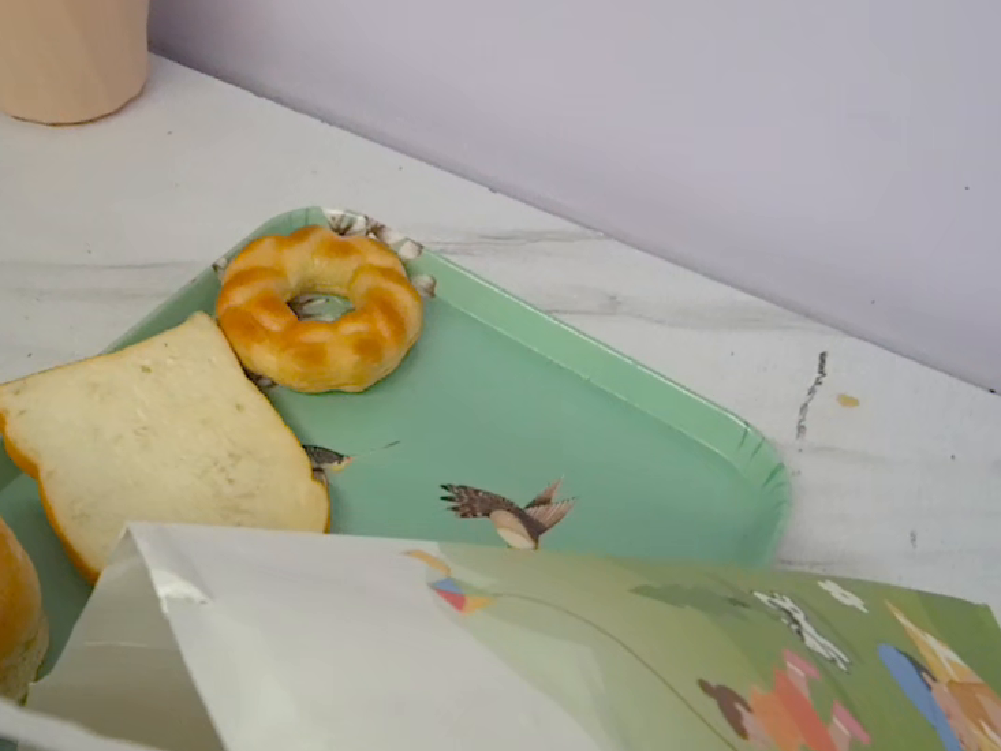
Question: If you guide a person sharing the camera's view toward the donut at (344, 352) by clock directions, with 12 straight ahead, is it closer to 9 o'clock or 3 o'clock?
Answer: 9 o'clock

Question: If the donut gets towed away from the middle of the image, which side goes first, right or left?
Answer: left

